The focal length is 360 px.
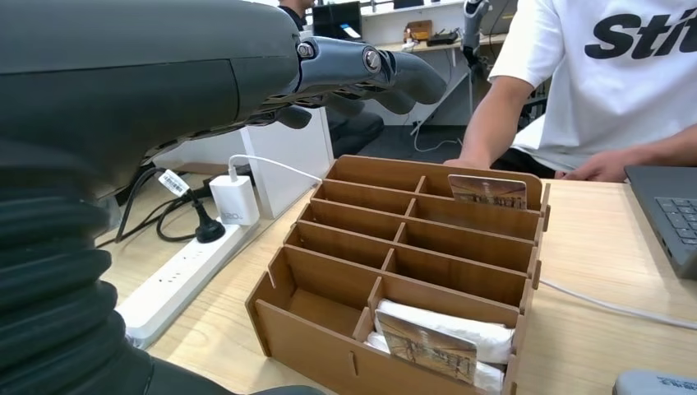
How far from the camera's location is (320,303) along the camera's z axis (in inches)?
12.69

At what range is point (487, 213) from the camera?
277 millimetres

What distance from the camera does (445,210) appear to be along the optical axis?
0.294m

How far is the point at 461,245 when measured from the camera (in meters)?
0.276

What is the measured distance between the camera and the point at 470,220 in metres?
0.288

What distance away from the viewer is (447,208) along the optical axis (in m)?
0.293
